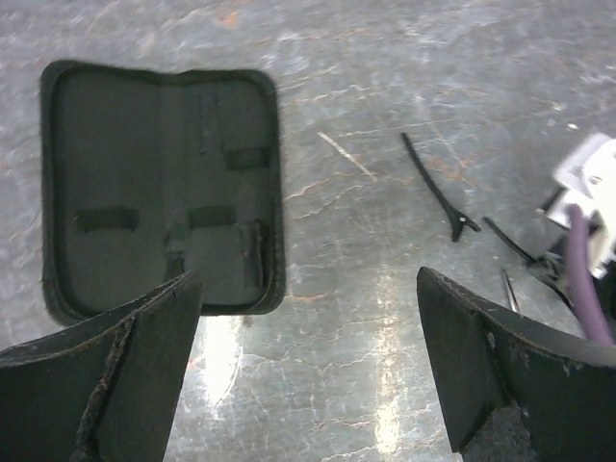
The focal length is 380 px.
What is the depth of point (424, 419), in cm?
35.2
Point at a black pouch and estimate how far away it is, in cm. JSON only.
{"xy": [161, 163], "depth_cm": 33.0}
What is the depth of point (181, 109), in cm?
33.8
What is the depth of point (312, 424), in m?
0.34
